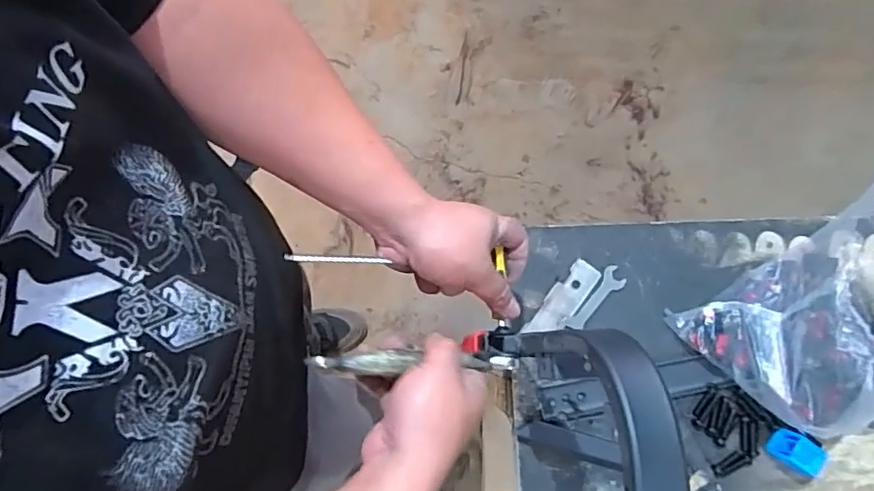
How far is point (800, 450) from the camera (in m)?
0.557
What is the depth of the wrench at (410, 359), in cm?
43.8
